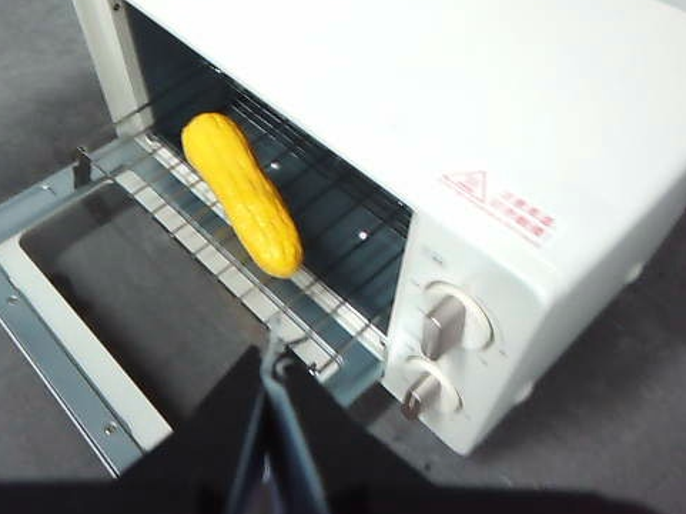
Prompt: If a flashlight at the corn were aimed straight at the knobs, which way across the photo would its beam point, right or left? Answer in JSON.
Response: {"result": "right"}

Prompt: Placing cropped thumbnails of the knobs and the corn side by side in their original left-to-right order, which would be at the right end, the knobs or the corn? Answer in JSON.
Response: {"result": "the knobs"}

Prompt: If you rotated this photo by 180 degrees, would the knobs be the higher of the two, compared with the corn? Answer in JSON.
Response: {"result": "yes"}

